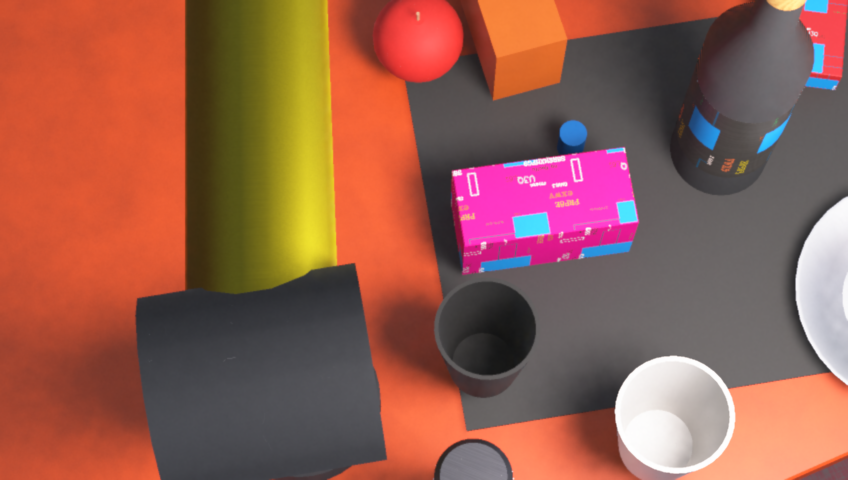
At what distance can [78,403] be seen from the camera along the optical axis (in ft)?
4.54

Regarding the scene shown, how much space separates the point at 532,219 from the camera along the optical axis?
1.35 meters

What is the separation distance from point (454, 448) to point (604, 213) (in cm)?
22.6

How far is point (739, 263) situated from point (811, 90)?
0.16 metres

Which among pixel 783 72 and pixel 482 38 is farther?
pixel 482 38

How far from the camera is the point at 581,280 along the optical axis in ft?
4.63

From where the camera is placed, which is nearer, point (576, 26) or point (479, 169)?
point (479, 169)

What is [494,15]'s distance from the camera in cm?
139.1

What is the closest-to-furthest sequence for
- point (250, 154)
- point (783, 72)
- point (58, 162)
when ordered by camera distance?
1. point (250, 154)
2. point (783, 72)
3. point (58, 162)

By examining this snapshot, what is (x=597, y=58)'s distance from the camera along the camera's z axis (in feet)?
4.82

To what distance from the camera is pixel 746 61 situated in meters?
1.23

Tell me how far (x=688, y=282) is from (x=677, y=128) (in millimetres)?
118

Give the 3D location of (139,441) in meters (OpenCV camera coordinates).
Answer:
(-0.212, 0.150, 1.375)

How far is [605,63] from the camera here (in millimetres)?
1468

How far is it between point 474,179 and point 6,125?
1.247 ft

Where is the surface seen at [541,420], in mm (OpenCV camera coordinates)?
(88, 135, 1380)

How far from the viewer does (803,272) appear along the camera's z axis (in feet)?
4.56
